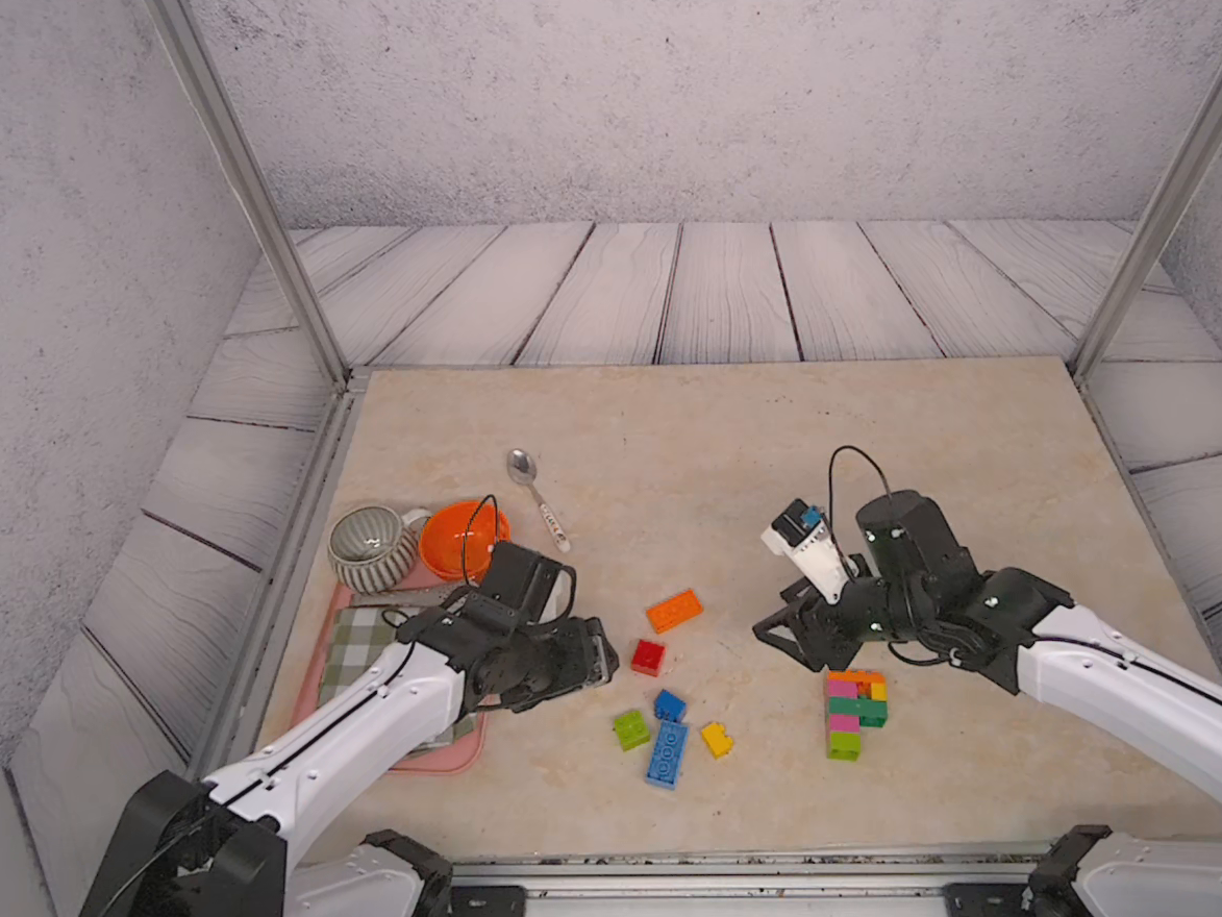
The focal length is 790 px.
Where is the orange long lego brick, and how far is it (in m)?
(684, 606), 0.968 m
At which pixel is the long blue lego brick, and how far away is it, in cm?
(670, 743), 84.7 cm
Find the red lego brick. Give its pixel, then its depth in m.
(648, 657), 0.913 m
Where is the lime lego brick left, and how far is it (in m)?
(632, 729), 0.859 m
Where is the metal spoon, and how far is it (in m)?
(521, 463), 1.095 m
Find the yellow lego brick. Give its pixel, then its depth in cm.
(719, 744), 85.6 cm
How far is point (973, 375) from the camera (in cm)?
123.9
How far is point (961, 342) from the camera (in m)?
1.250
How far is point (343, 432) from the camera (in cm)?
119.0
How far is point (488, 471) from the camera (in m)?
1.113
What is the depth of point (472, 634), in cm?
62.1
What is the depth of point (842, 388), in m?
1.216
